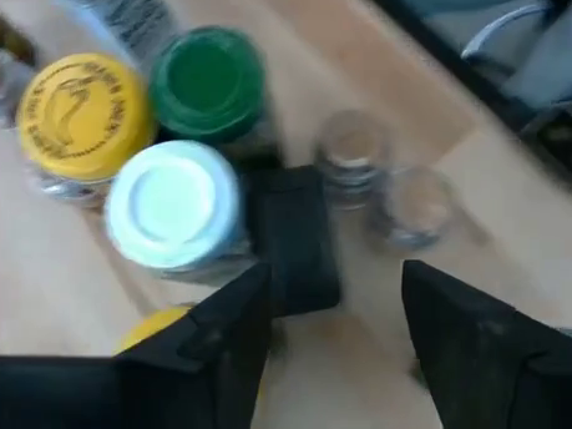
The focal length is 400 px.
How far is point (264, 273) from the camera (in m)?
0.095
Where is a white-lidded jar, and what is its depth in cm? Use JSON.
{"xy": [173, 212], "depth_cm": 13.4}
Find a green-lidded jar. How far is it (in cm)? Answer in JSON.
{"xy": [209, 94], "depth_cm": 14.6}
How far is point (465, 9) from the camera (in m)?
0.266
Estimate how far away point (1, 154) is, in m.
0.268
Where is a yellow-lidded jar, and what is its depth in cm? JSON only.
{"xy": [85, 117], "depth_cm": 14.4}
